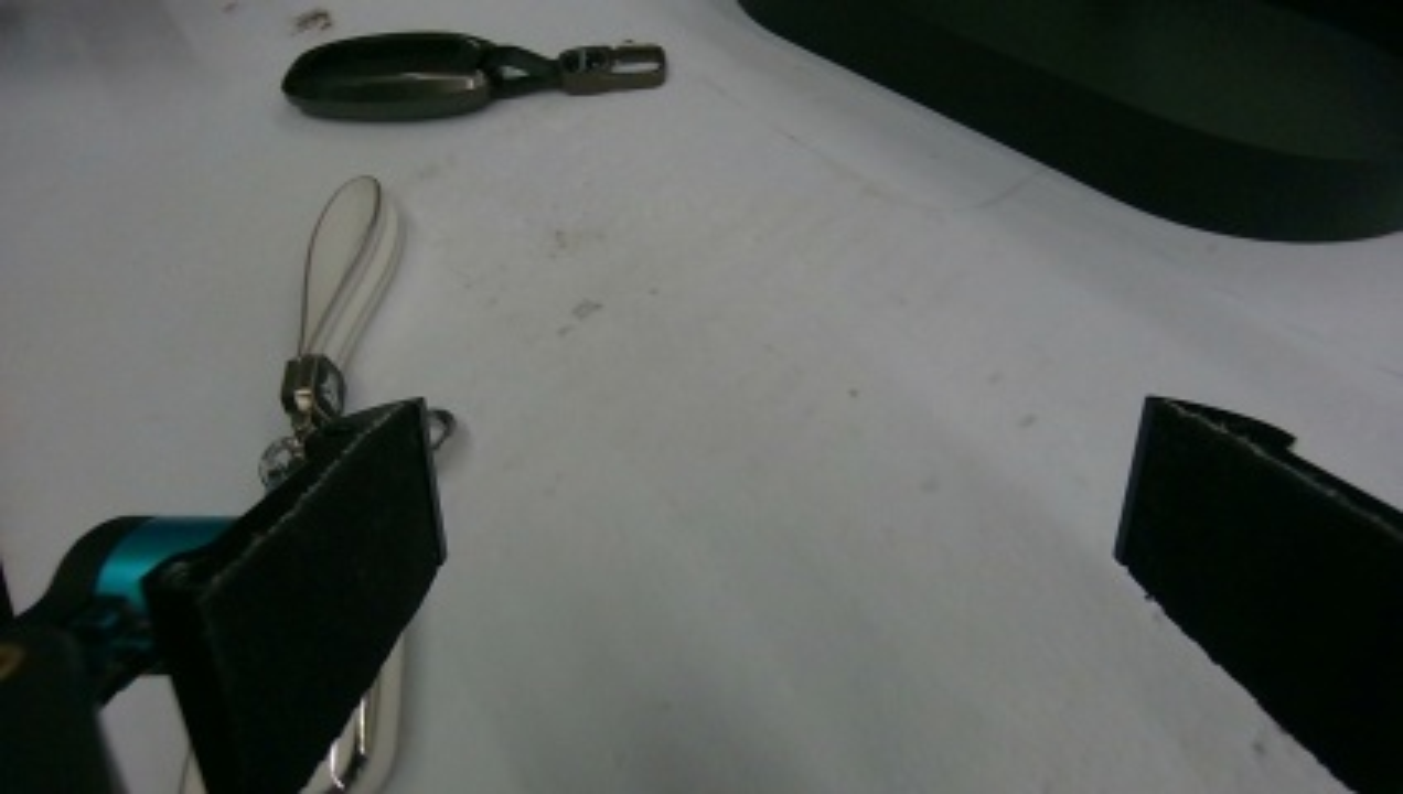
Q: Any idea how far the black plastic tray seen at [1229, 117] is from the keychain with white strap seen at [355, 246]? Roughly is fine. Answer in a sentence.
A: The keychain with white strap seen at [355, 246] lies at a distance from the black plastic tray seen at [1229, 117] of about 289 mm.
